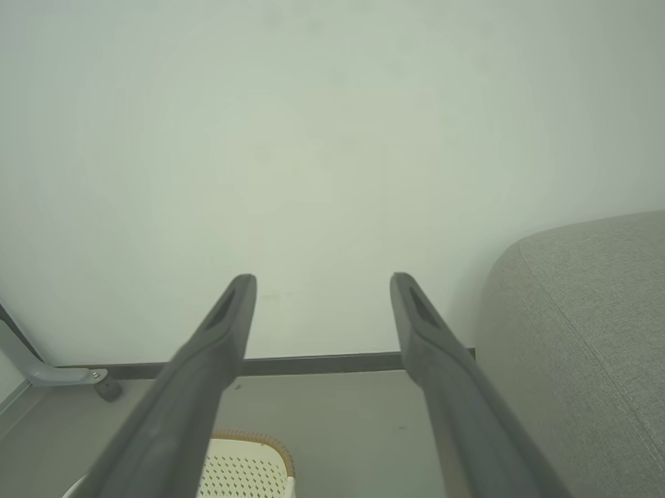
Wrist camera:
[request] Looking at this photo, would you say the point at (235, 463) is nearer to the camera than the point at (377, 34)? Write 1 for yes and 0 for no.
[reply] 0
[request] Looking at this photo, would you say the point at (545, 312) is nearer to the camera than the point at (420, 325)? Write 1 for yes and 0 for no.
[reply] 0
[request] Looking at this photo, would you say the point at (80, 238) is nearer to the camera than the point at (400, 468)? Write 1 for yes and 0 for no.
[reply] 0
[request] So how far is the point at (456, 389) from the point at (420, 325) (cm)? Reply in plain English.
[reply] roughly 2.0cm
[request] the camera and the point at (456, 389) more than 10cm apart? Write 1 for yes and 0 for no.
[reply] 0
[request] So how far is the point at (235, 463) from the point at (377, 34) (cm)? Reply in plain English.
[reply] Close to 62.8cm.
